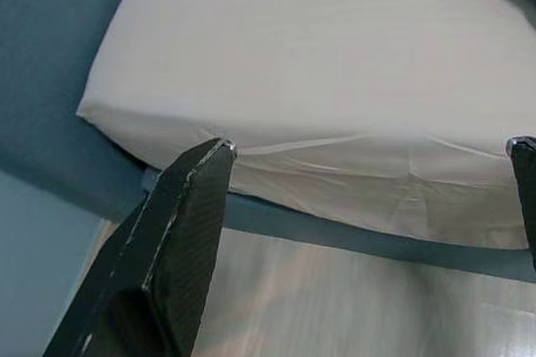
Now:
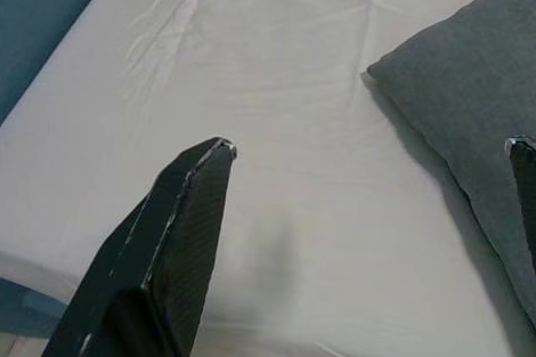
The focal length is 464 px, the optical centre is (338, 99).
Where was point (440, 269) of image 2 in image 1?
[532, 72]
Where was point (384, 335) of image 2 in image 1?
[491, 125]
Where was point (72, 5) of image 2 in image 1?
out of view
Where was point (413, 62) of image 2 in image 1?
out of view
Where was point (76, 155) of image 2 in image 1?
[183, 36]
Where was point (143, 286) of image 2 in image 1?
on the gripper
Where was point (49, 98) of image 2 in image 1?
out of view
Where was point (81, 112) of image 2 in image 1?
[179, 3]
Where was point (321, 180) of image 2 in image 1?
[411, 22]
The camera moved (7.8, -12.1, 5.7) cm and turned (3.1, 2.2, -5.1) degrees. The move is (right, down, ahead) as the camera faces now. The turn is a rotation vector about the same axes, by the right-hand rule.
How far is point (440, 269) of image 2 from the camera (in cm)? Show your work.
In image 1: (532, 72)
Lens distortion: small
Corrected for the turn = (532, 72) rotated by (-3.1, -2.2, 5.1) degrees = (512, 114)
Disparity in y = 114 - 269 = -155 px
Pixels from centre = 114 - 99 = 15 px
Depth = (focal length * move down - pixels from centre * move ahead) / disparity = (464 * (-12.1) - 15 * 5.7) / (-155) = (-5614.4 - 85.5) / (-155) = -5699.9 / (-155) = 36.8 cm
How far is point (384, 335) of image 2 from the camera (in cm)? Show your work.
In image 1: (491, 125)
Lens distortion: small
Corrected for the turn = (491, 125) rotated by (-3.1, -2.2, 5.1) degrees = (468, 162)
Disparity in y = 162 - 335 = -173 px
Pixels from centre = 162 - 99 = 63 px
Depth = (focal length * move down - pixels from centre * move ahead) / disparity = (464 * (-12.1) - 63 * 5.7) / (-173) = (-5614.4 - 359.1) / (-173) = -5973.5 / (-173) = 34.5 cm
